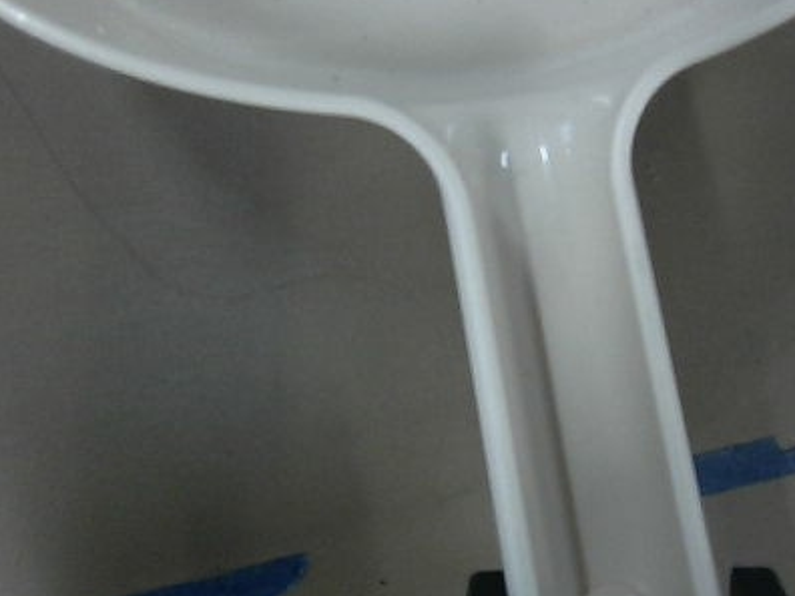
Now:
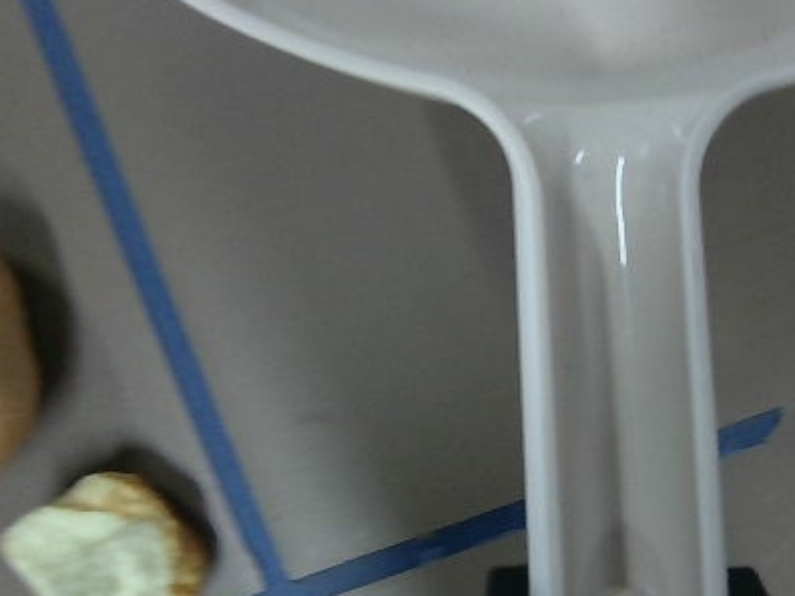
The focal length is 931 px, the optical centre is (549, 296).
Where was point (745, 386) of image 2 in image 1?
[383, 476]
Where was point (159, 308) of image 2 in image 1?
out of view
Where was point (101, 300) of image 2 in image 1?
out of view
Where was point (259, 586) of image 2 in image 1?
out of view
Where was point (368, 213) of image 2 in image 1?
out of view
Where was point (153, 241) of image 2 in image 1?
out of view
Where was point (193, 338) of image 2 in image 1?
out of view
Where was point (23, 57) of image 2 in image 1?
out of view
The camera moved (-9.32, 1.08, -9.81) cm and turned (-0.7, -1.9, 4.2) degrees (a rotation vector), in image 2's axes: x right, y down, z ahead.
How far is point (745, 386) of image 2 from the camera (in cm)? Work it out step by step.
Same point in image 1: (383, 476)
Lens distortion: small
Without the rotation = (383, 476) rotated by (0.7, 1.9, -4.2) degrees = (428, 474)
Disparity in x = 428 - 745 = -317 px
Pixels from centre = 428 - 549 = -121 px
Depth = (focal length * move right - pixels from centre * move ahead) / disparity = (931 * (-9.32) - (-121) * (-9.81)) / (-317) = (-8676.92 - 1187.01) / (-317) = -9863.93 / (-317) = 31.1 cm
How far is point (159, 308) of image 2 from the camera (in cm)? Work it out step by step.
Same point in image 1: out of view, so can't triangulate
Depth ~ 29.8 cm
